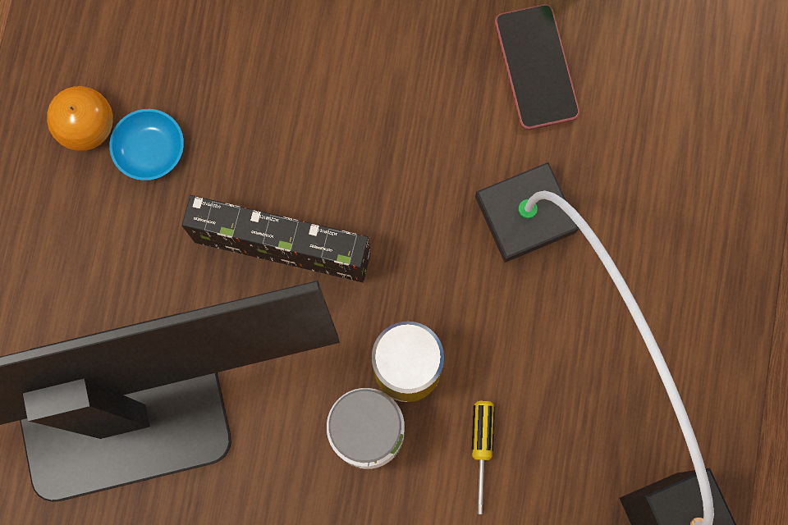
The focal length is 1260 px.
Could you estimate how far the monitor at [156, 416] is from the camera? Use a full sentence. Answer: By my estimate, the monitor at [156, 416] is 1.37 m from the camera.
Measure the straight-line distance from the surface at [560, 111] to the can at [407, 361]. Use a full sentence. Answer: The real-world distance between the surface at [560, 111] and the can at [407, 361] is approximately 0.36 m.
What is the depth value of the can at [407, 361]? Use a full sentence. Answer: The can at [407, 361] has a depth from the camera of 1.28 m.
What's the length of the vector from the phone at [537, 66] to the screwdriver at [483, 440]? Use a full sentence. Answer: A straight line from the phone at [537, 66] to the screwdriver at [483, 440] would be 0.43 m long.
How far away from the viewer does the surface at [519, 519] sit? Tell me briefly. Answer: The surface at [519, 519] is at a depth of 1.36 m.
